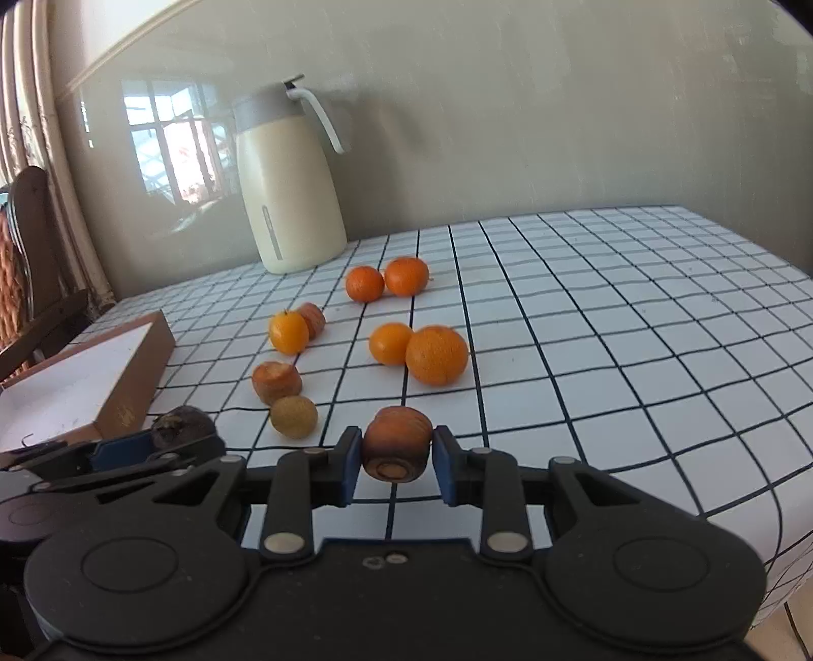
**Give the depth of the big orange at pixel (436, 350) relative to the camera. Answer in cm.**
23.1 cm.

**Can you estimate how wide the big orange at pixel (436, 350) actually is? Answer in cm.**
3.9 cm.

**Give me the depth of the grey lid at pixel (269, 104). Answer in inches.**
16.2 in.

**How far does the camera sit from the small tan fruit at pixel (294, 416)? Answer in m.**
0.217 m.

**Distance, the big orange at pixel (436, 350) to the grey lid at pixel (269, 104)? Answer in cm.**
41.8 cm.

